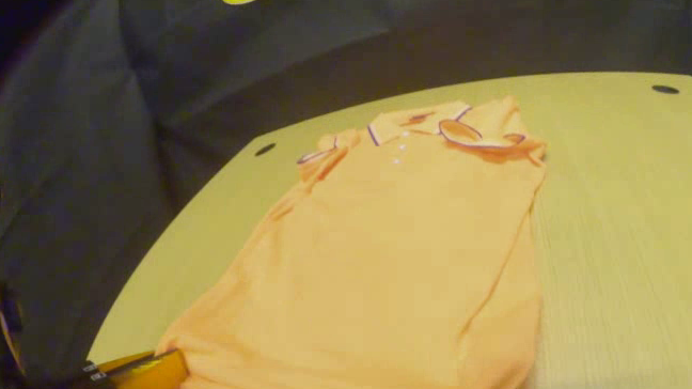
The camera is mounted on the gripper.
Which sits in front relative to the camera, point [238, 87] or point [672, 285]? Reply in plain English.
Comparing point [238, 87] and point [672, 285], the smaller distance from the camera belongs to point [672, 285].
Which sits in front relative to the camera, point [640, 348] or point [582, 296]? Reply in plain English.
Comparing point [640, 348] and point [582, 296], the smaller distance from the camera belongs to point [640, 348].
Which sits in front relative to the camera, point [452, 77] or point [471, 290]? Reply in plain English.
Comparing point [452, 77] and point [471, 290], the smaller distance from the camera belongs to point [471, 290].
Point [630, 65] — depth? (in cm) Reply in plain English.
The estimated depth of point [630, 65] from the camera is 50.3 cm.
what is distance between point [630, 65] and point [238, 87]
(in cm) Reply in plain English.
The direct distance between point [630, 65] and point [238, 87] works out to 94.9 cm.
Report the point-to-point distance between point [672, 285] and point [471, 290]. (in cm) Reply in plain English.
The distance of point [672, 285] from point [471, 290] is about 15.2 cm.
